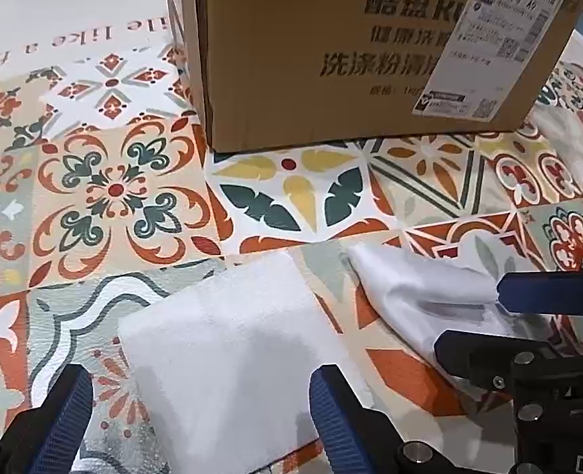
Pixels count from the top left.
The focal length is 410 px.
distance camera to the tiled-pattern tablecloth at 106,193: 19.0 cm
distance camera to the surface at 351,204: 20.7 cm
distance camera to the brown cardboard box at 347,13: 15.6 cm
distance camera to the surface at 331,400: 9.9 cm
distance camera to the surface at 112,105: 22.8 cm
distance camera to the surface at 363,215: 20.5 cm
